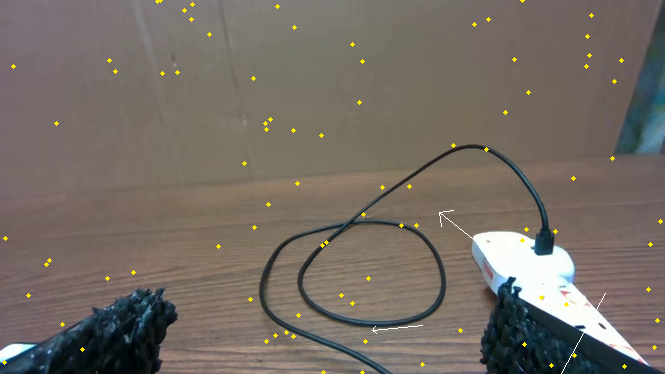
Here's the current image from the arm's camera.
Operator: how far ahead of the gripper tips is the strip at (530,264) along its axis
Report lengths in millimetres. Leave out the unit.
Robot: 164
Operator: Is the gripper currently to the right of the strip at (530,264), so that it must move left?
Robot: Nope
